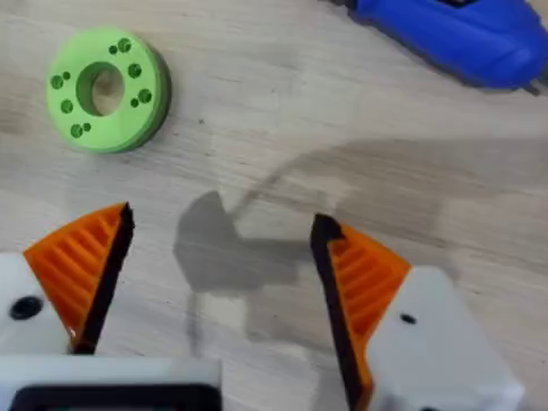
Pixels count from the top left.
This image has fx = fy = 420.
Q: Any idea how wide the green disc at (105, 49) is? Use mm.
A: Approximately 90 millimeters.
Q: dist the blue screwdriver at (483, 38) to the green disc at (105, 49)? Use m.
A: Approximately 0.228 meters.
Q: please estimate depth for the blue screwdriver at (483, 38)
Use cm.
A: Approximately 21.5 centimeters.
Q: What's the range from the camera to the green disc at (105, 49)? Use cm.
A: Approximately 29.0 centimeters.
